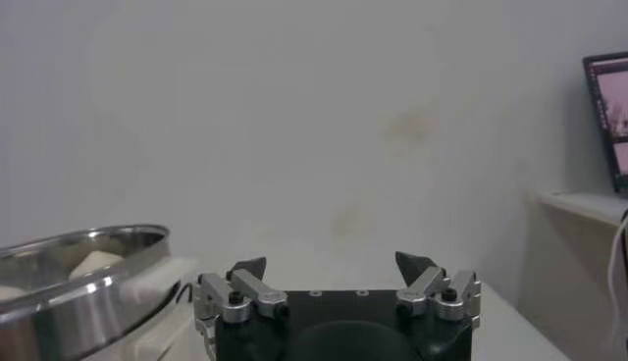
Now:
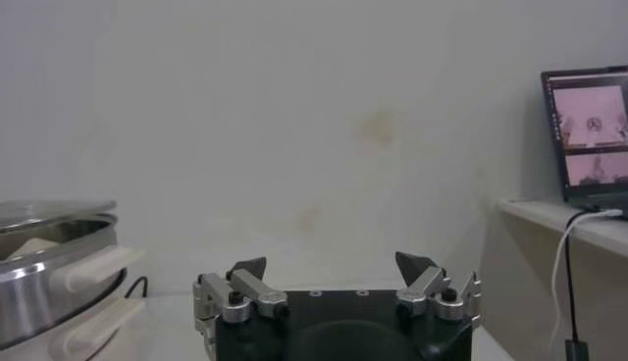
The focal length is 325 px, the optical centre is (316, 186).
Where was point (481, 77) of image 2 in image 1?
[516, 69]
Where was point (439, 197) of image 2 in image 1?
[477, 194]
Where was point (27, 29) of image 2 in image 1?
[75, 56]
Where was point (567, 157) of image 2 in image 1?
[616, 145]
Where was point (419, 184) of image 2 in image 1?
[456, 182]
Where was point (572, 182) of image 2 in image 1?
[623, 172]
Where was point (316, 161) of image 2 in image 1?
[350, 164]
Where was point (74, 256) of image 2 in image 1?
[136, 269]
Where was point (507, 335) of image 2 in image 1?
[557, 333]
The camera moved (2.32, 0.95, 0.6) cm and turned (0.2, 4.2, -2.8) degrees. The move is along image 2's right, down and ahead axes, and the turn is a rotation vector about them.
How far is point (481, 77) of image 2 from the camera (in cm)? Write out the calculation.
Same point in image 1: (516, 69)
Lens distortion: small
With the camera's turn undone = (516, 69) rotated by (-0.2, -4.2, 2.8) degrees = (489, 84)
Parallax in x = 489 - 481 = 8 px, too small to triangulate
Depth ≈ 67.3 cm
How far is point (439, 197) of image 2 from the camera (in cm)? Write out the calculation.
Same point in image 1: (477, 194)
Lens distortion: small
With the camera's turn undone = (477, 194) rotated by (-0.2, -4.2, 2.8) degrees = (448, 202)
Parallax in x = 448 - 439 = 9 px, too small to triangulate
Depth ≈ 69.5 cm
